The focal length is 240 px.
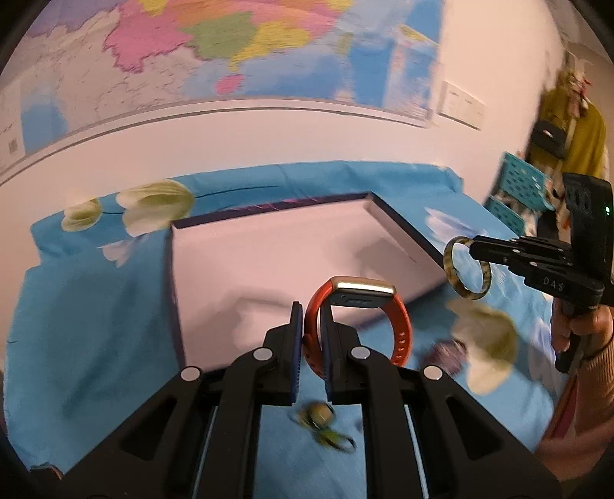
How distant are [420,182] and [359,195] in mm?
252

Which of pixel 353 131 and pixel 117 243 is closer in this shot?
pixel 117 243

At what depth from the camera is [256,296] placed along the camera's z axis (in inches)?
8.81

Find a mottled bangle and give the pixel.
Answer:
[467,270]

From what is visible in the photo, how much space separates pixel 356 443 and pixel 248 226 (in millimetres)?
264

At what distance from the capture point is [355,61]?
0.290m

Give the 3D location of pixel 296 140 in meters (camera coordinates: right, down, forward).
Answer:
(-0.020, -0.171, 0.353)

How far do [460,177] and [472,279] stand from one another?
1.636 ft

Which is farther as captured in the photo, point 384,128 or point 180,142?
point 384,128

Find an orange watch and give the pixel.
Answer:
[358, 318]

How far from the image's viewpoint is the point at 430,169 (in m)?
0.512

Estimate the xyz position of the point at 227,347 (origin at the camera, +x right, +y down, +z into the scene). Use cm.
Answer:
(-6.9, 8.5, 17.9)

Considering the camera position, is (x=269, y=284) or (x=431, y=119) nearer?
(x=269, y=284)

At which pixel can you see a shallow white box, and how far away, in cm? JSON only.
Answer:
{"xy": [268, 245], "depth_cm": 27.9}

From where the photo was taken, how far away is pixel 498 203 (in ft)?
2.527

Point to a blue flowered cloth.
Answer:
(88, 307)

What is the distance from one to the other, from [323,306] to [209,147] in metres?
0.296

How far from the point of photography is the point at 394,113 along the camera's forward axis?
1.270 ft

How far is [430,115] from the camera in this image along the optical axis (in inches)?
16.61

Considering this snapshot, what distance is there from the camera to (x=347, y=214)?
13.97 inches

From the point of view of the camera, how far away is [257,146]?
0.332 m
